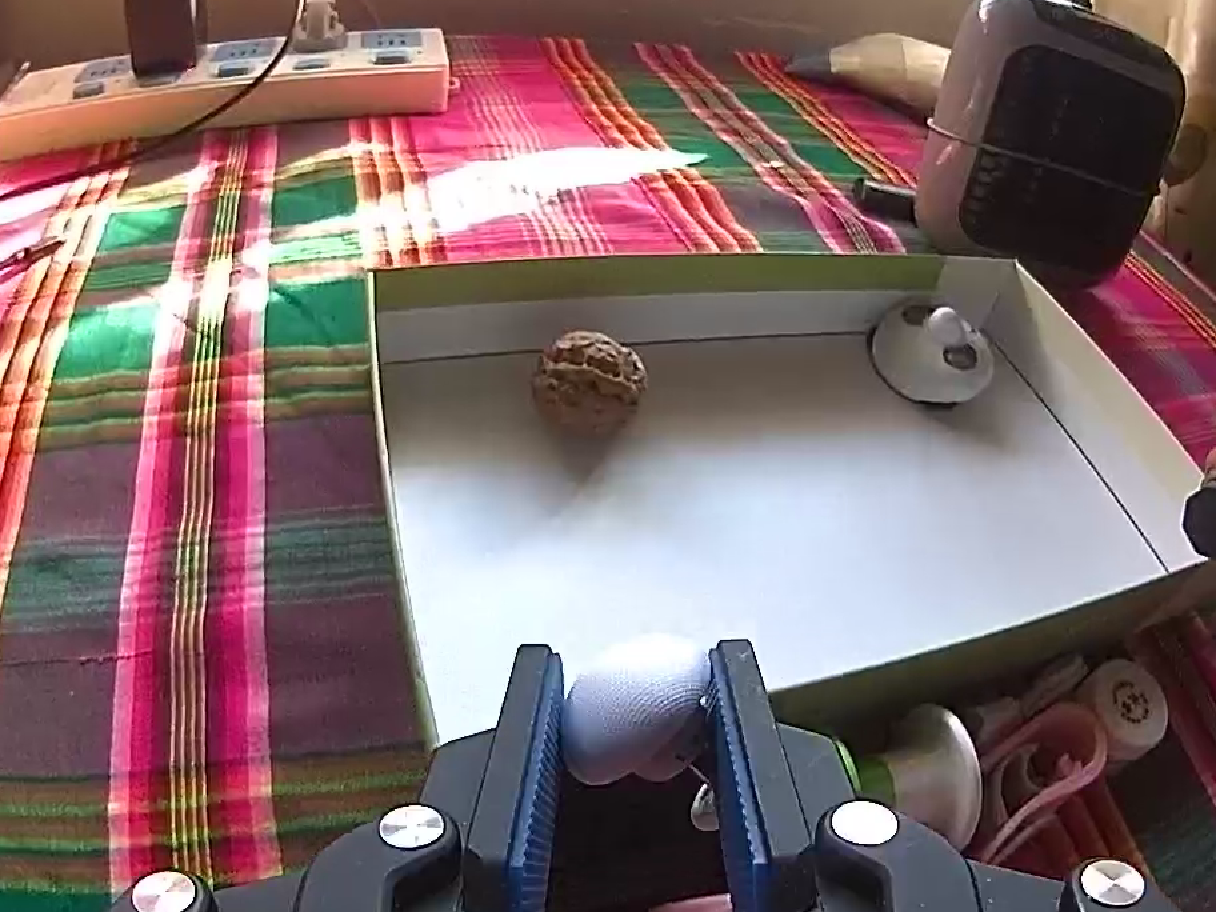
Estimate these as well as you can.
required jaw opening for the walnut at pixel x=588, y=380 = 1.2 inches.
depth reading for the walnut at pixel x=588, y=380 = 8.5 inches.
